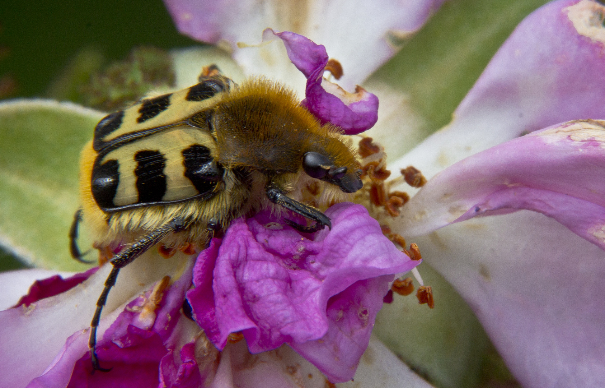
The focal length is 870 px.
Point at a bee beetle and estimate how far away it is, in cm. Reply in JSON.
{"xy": [202, 167], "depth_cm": 3.7}
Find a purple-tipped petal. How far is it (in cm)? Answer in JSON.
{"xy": [300, 287], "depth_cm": 3.7}
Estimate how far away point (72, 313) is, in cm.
4.1
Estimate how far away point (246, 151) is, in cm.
3.7
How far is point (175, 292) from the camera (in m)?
0.040
